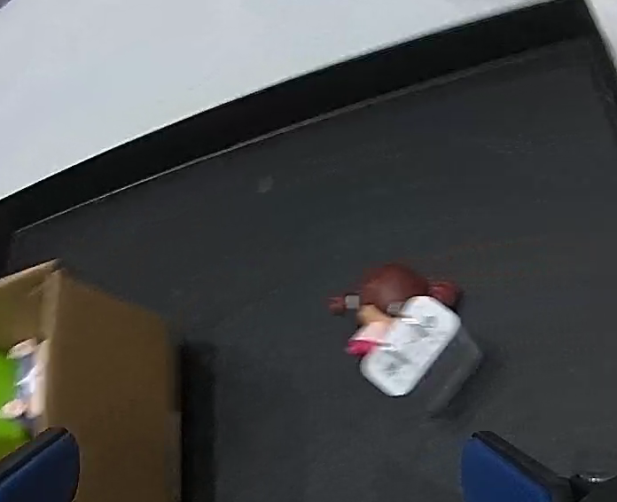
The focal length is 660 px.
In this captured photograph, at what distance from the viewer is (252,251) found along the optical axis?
13.15 inches

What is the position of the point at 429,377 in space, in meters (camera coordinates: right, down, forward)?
(0.044, 0.045, 0.233)

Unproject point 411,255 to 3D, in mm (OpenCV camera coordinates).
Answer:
(46, 2, 293)

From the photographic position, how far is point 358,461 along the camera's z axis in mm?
267

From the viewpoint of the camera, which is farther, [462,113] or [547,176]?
[462,113]

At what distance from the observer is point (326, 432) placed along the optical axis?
0.914ft

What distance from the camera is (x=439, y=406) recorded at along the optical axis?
0.839ft

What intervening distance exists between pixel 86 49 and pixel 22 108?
74mm

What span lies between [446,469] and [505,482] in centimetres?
15.5

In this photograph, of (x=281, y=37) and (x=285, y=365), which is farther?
(x=281, y=37)

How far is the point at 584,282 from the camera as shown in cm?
25.3

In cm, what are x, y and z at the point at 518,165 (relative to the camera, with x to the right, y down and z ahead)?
(9.5, -3.9, 28.5)

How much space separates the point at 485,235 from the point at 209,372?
14.7 centimetres

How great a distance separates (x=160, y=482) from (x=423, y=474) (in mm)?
113

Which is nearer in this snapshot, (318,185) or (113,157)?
(318,185)

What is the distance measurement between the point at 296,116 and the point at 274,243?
0.234 ft

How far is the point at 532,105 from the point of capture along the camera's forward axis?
0.292 metres

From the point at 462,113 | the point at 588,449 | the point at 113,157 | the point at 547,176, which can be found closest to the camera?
the point at 588,449

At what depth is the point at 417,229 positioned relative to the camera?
29.7cm

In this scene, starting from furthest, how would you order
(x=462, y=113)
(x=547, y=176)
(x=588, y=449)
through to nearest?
(x=462, y=113)
(x=547, y=176)
(x=588, y=449)

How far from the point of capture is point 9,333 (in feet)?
0.997

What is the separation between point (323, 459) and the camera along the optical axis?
0.274m

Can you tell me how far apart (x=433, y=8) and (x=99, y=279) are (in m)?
0.249
